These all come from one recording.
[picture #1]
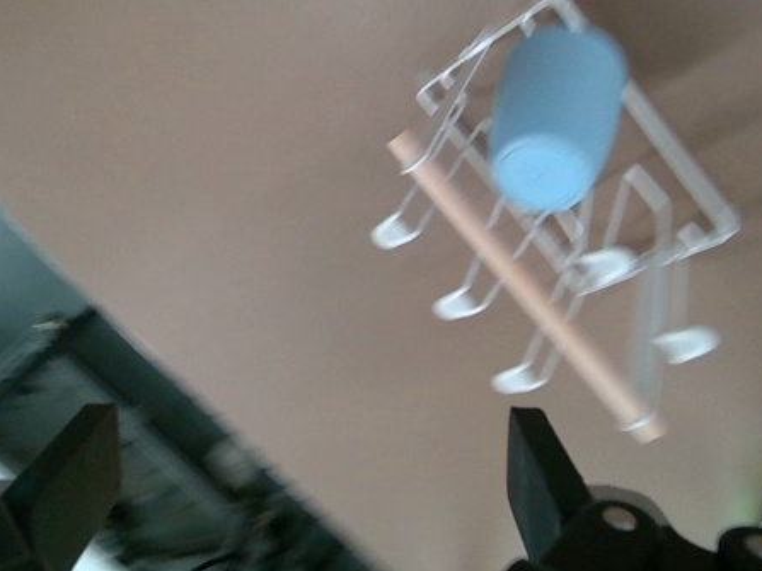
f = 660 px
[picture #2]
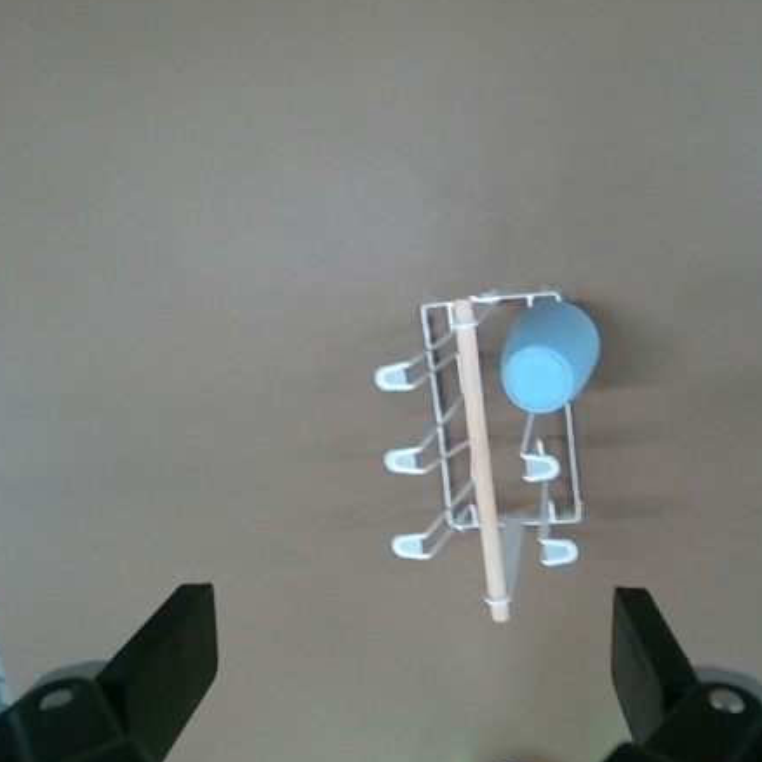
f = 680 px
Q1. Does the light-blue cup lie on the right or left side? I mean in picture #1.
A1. right

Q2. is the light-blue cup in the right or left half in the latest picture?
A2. right

